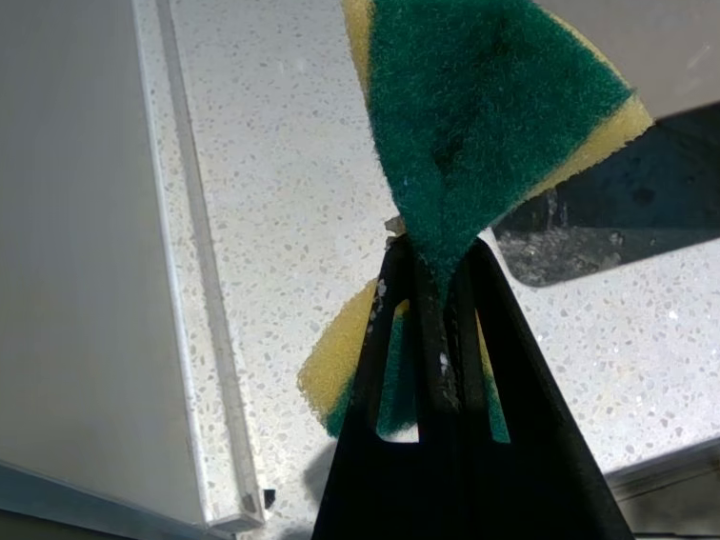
Operator: From where the camera stands, is pixel 236,504 or pixel 653,201 closer?
Robot: pixel 236,504
Operator: Give an estimate of the distance between pixel 268,375 and pixel 653,201. Report lengths in centimetres. Round it. Digits only.
Robot: 25
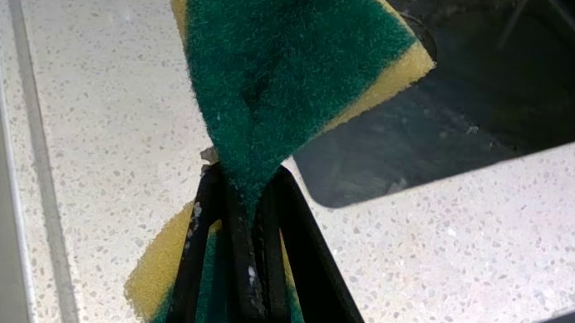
Operator: From where the camera stands, is pixel 29,28 or pixel 401,214 closer?
Robot: pixel 401,214
Operator: Give an estimate of the distance between pixel 492,18 and pixel 440,283. Report lengths in centimetres. Round it. Digits only.
Robot: 56
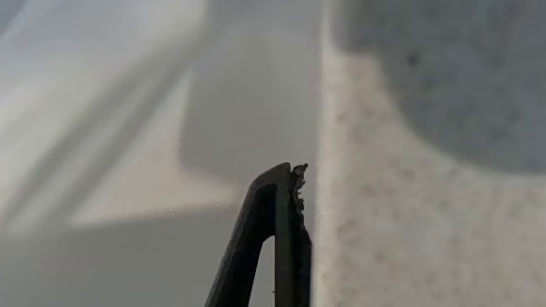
Operator: From where the camera stands, is pixel 111,82 or pixel 203,191 closer?
Robot: pixel 203,191
Operator: Give an estimate of the distance between pixel 191,178 and pixel 111,82. Report lengths in centimetres. Round it. Digits only.
Robot: 11
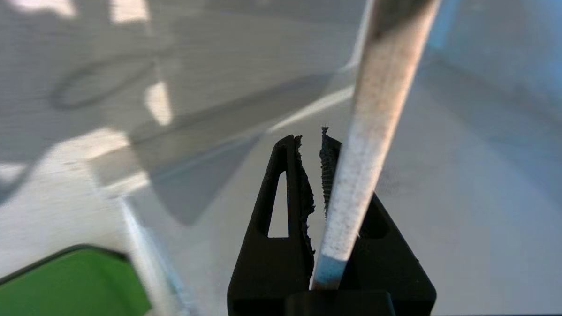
Operator: From where the camera stands, is pixel 215,51 or pixel 41,85 closer?
Robot: pixel 41,85
Operator: Give an estimate of the distance between pixel 41,85 and pixel 303,54. Report lengths in centimetres. Round it. Digits only.
Robot: 26
